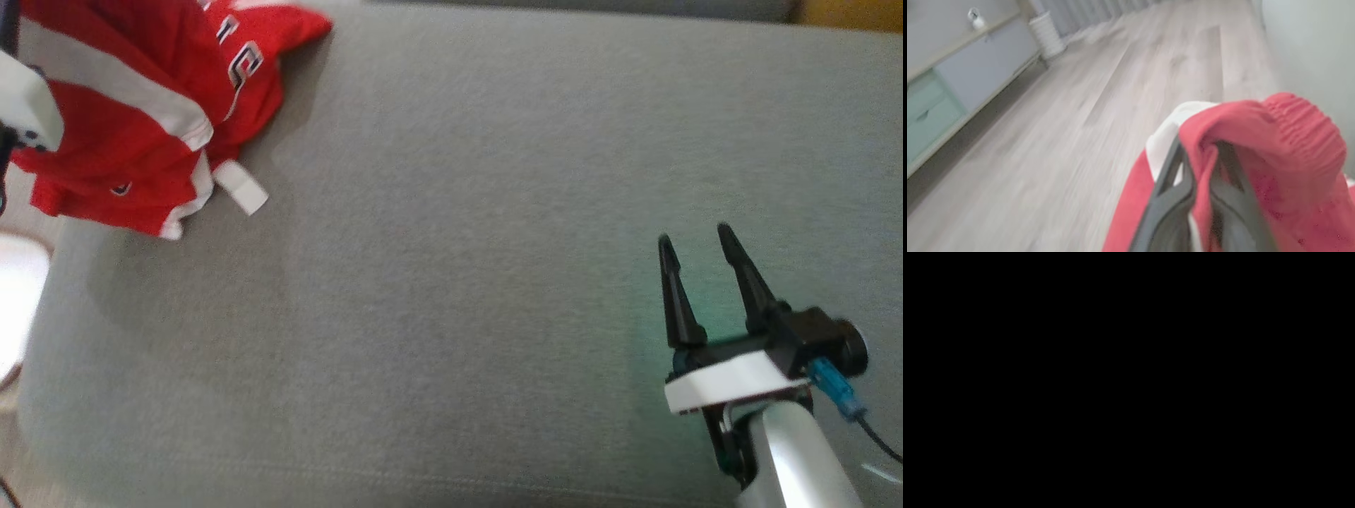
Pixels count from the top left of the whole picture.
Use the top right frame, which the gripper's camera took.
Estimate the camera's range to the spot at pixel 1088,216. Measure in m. Approximately 1.20 metres
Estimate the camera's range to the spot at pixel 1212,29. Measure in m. Approximately 2.23 metres
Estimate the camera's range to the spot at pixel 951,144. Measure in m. Approximately 2.44 metres
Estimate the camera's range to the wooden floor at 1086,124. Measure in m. Approximately 1.82 metres
